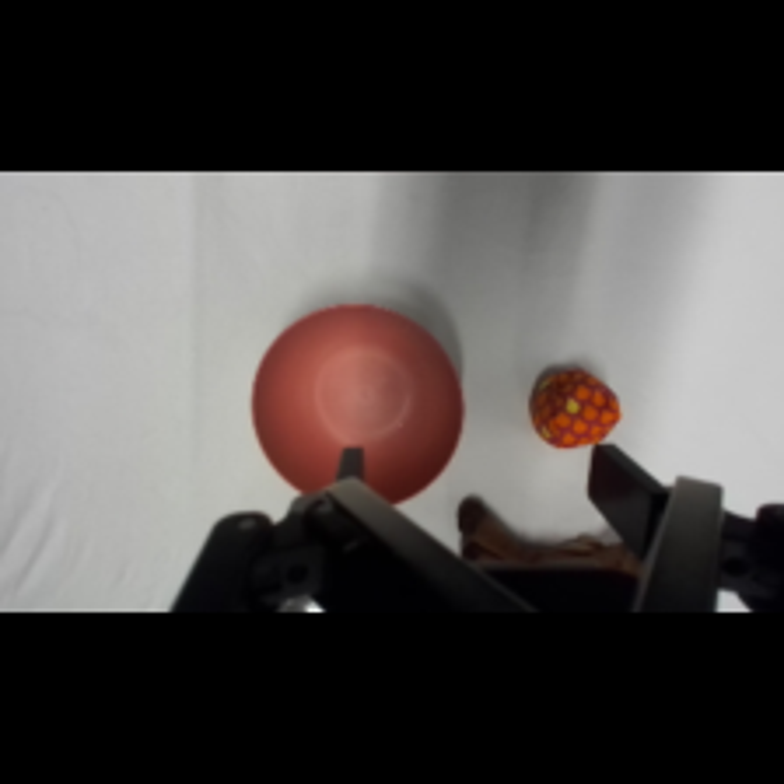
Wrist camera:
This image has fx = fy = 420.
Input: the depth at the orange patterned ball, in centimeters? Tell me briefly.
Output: 33.7 cm or so.
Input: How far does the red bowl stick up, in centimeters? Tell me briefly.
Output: It stands 5.2 cm high.
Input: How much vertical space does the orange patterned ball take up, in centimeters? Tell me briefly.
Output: It stands 5.8 cm high.
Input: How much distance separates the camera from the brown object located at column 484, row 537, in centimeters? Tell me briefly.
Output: Roughly 39.6 cm from the viewpoint.
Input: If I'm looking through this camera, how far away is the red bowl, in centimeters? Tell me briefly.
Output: Approximately 39.4 cm.
